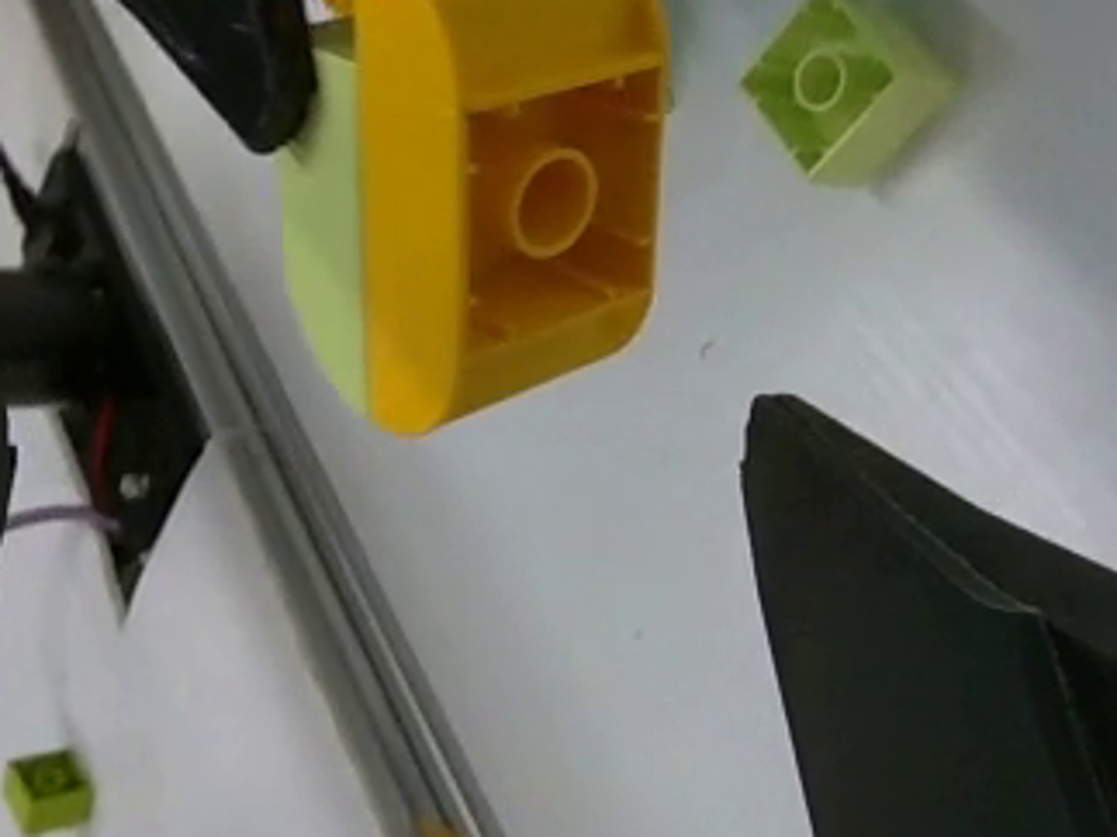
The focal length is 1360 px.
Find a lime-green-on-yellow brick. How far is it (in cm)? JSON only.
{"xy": [319, 167], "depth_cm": 16.8}
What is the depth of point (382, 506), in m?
0.449
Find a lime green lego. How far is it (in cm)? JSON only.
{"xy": [845, 81], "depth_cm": 28.4}
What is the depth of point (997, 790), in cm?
8.3
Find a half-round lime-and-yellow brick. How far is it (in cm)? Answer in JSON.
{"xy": [475, 167], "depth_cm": 15.0}
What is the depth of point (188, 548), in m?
0.546
